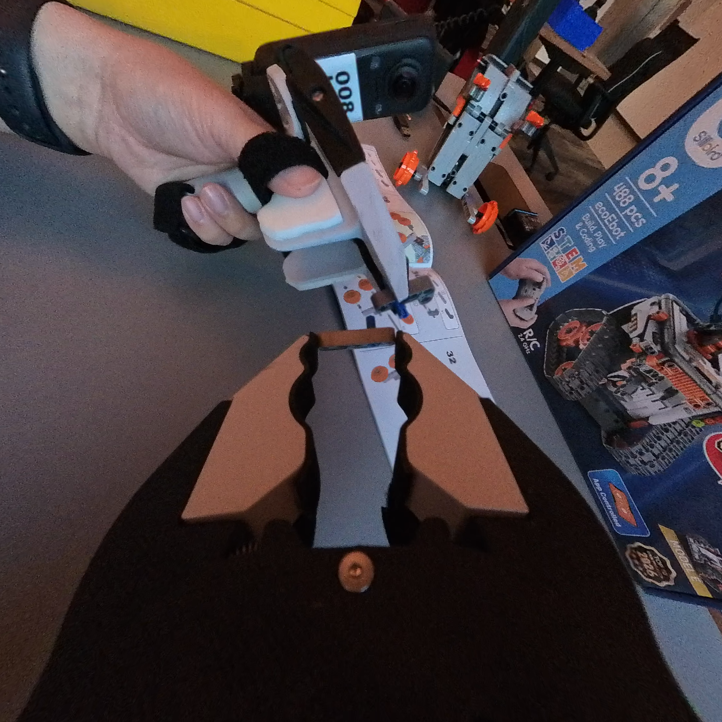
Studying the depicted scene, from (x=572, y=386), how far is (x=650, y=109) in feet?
22.96

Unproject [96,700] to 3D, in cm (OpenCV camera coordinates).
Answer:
(-3.3, 4.3, 3.8)

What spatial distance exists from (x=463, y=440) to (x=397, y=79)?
0.23m

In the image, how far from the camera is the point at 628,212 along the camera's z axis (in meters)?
0.23

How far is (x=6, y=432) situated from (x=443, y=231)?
0.39 meters

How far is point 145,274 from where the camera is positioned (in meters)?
0.20

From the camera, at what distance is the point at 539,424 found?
11.38 inches

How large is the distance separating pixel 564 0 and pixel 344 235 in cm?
242.9

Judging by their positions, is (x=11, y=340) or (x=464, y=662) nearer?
(x=464, y=662)

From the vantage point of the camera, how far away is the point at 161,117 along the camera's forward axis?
144 mm

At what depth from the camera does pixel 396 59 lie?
0.18 meters

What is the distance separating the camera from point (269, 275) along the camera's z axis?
0.23m

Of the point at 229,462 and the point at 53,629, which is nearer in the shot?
the point at 229,462

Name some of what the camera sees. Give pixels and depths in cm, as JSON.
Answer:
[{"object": "tabletop", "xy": [137, 312], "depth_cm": 18.4}, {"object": "small blue pin", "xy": [401, 308], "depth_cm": 14.8}, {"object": "blue product box", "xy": [625, 371], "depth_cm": 24.6}, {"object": "open instruction booklet", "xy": [438, 363], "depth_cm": 11.0}]

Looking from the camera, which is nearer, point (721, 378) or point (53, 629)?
point (53, 629)

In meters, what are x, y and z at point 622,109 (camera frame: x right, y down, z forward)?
(3.997, -3.842, 4.622)

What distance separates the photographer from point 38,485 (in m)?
0.14

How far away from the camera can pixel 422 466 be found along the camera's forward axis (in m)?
0.07
